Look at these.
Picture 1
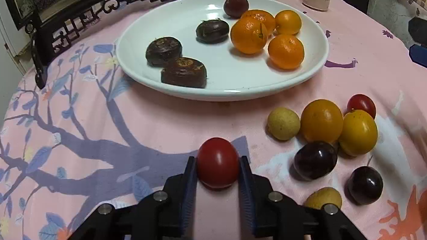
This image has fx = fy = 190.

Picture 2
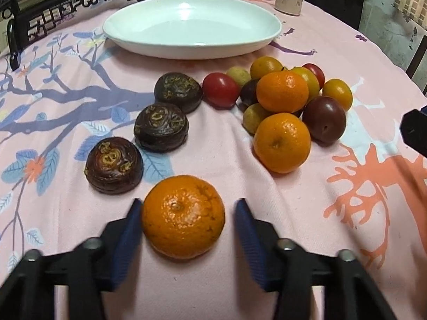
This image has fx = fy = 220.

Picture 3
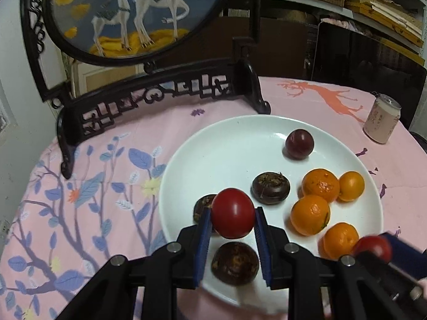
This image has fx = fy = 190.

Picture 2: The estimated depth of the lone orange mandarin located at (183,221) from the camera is 3.8 inches.
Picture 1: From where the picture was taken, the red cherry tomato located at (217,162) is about 4.3 inches away.
